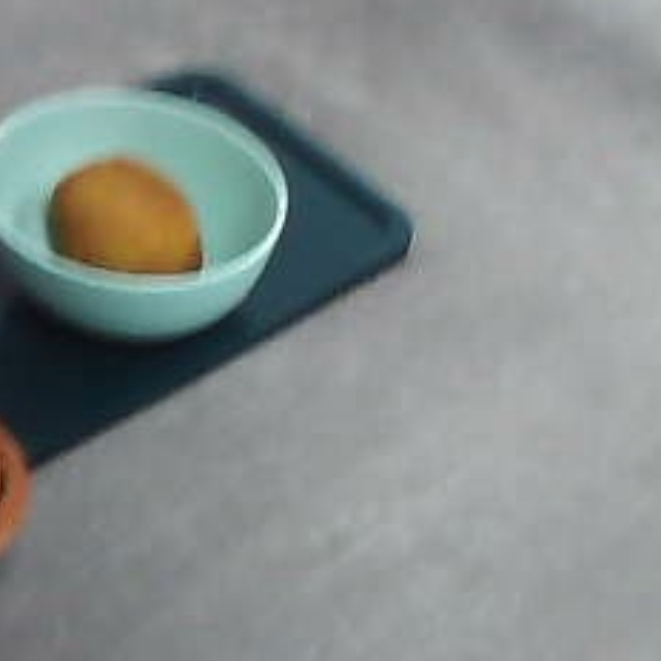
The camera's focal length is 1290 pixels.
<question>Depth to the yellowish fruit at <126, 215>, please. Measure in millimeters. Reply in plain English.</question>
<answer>From the viewpoint of this photo, the yellowish fruit at <126, 215> is 531mm away.</answer>
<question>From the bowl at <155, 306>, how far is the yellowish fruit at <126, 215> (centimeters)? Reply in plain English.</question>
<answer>The direct distance between the bowl at <155, 306> and the yellowish fruit at <126, 215> works out to 4.3cm.</answer>
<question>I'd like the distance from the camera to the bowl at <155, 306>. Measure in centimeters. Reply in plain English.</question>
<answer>The camera sees the bowl at <155, 306> at a depth of 51.9cm.</answer>
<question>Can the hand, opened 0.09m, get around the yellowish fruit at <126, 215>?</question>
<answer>Yes</answer>
